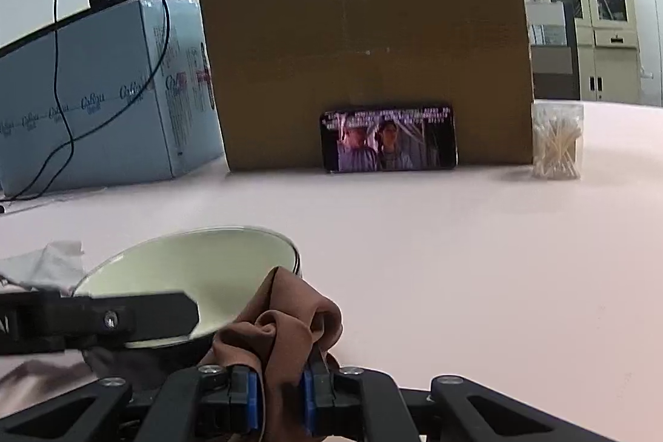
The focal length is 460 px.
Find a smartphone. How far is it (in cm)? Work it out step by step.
Position in the image: (361, 139)
Opposite edges: (386, 107), (390, 170)
Span in the image = √((390 - 386)² + (170 - 107)²) = 63 px
Real span ≈ 7.7 cm
Distance = focal length × real span / span in the image = 460 × 7.7 / 63 = 56.2 cm
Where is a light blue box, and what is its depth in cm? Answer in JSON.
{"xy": [169, 131], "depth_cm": 65.4}
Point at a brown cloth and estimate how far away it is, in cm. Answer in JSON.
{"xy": [287, 318], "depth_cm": 12.6}
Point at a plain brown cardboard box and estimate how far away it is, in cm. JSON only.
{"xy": [408, 19], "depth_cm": 47.6}
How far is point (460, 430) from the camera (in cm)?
7.0
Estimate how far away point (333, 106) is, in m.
0.560
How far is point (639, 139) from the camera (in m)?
0.546
